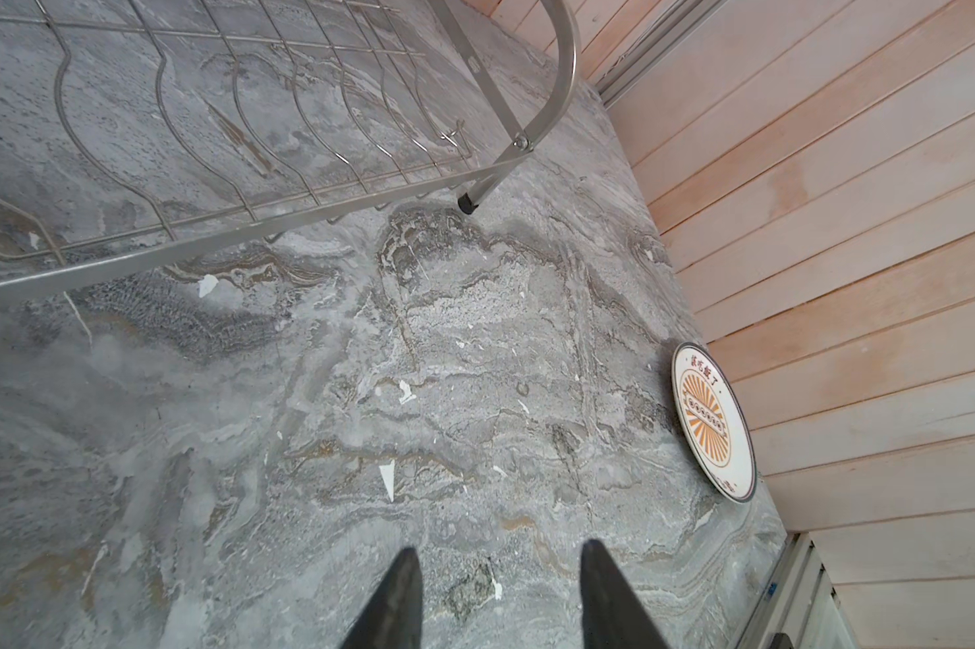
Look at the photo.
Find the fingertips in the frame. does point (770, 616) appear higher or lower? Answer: lower
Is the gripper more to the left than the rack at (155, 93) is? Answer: no
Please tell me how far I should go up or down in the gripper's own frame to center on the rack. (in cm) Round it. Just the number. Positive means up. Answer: 8
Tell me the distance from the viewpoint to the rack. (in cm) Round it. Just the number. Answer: 24
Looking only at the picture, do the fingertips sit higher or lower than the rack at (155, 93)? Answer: lower
